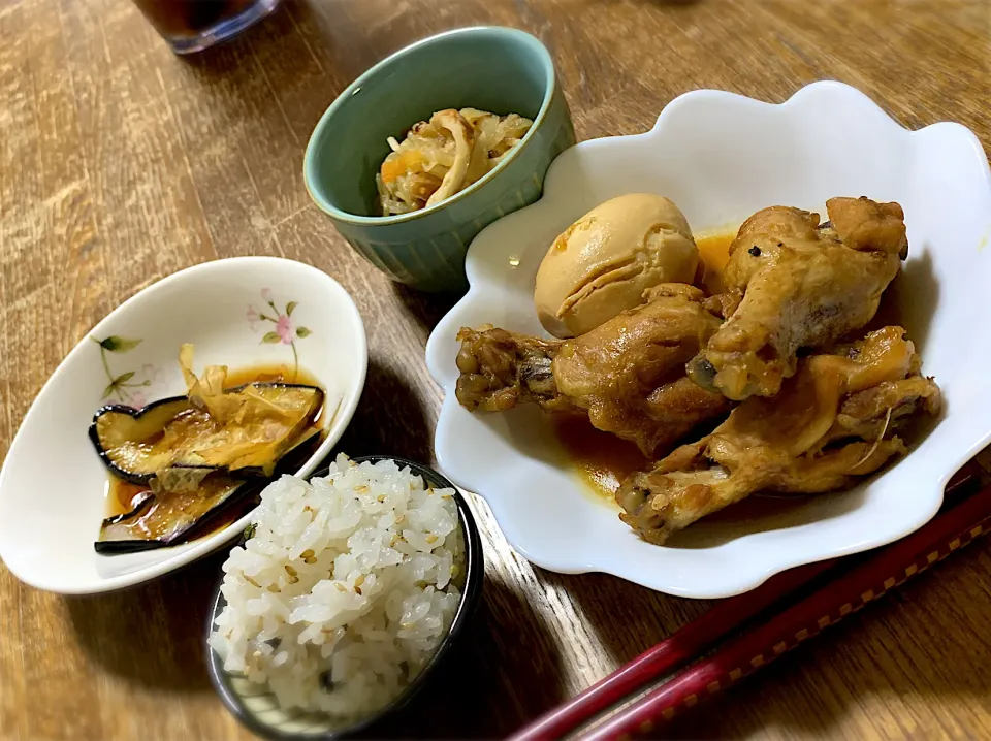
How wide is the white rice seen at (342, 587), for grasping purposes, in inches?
2.9 inches
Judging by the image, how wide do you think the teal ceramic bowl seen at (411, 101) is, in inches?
4.1 inches
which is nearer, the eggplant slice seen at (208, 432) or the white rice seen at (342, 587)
the white rice
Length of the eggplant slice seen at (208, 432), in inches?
3.4 inches
